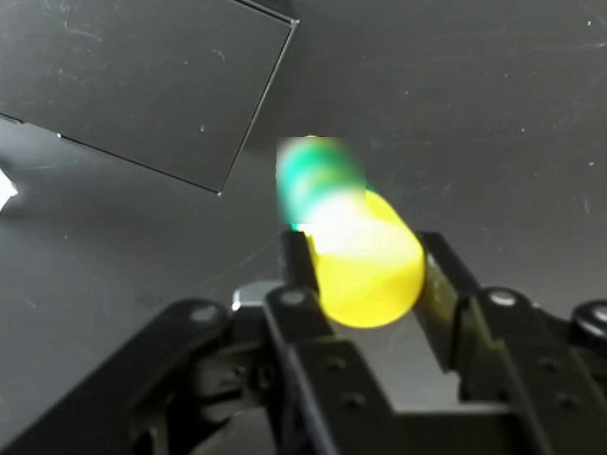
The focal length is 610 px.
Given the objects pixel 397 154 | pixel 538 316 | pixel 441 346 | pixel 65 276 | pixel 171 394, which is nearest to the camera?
pixel 171 394

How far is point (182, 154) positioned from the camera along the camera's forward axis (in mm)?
312

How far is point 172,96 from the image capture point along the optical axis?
29.7 cm

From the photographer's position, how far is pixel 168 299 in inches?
17.84

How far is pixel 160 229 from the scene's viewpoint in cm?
42.2

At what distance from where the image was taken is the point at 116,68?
0.941 feet

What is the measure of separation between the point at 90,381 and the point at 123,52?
0.221 m

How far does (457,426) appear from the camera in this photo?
0.315ft

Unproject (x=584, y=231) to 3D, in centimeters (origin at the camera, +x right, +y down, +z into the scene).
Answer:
(19.8, 0.3, 45.2)

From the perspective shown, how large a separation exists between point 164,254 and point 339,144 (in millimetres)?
146

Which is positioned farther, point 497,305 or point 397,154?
point 397,154

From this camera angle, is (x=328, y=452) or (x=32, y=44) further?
(x=32, y=44)

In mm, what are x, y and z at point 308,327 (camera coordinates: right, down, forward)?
(1, 19, 117)

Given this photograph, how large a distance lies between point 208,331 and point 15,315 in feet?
1.289

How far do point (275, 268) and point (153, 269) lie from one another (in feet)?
0.290

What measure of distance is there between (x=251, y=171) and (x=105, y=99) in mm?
131

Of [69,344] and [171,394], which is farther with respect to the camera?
[69,344]

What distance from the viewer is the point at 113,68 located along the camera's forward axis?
28.7cm

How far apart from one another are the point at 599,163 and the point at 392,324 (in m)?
0.183

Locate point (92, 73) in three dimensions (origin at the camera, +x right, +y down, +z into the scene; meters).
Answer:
(-0.102, -0.074, 0.287)

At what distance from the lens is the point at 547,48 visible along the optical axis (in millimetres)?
382

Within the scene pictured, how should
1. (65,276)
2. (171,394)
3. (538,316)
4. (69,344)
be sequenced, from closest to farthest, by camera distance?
1. (171,394)
2. (538,316)
3. (65,276)
4. (69,344)

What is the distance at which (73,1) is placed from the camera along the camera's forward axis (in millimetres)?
270
